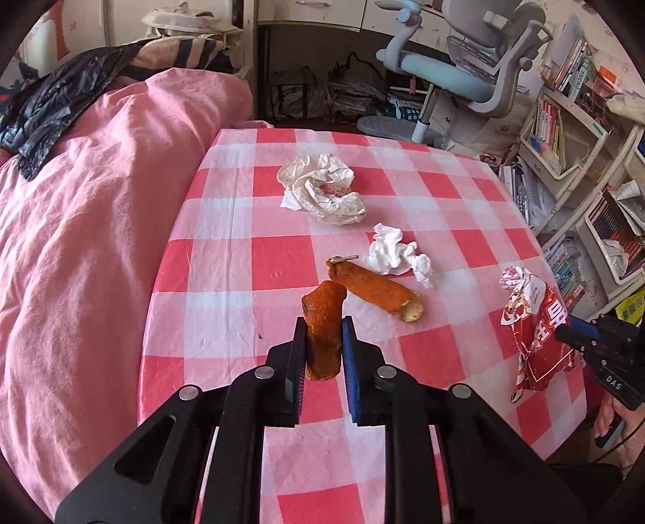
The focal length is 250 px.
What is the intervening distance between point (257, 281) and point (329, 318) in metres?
0.11

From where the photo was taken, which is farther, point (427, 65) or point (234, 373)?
point (427, 65)

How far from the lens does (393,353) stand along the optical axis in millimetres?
181

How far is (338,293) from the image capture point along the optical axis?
12.0cm

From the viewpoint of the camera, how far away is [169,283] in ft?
0.60

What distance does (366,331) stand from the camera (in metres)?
0.19

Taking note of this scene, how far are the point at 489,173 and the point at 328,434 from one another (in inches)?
18.54

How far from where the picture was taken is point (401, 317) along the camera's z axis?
7.60 inches

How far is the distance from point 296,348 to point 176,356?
12.5 cm

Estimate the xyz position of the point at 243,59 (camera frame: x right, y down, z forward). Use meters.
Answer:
(-0.283, -0.747, 0.652)

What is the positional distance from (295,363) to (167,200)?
0.774ft

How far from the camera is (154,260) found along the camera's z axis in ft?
0.63

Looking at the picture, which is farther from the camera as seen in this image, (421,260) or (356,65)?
(356,65)

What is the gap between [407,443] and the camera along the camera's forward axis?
4.4 cm

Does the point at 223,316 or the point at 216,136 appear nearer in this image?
the point at 223,316

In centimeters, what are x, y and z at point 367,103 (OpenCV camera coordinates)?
(25.6, -87.1, 115.0)

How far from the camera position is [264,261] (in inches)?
8.34

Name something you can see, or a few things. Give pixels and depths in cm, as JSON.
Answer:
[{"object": "checked tablecloth", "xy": [225, 258], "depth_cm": 20.8}, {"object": "longer peel", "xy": [375, 288], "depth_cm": 19.6}]
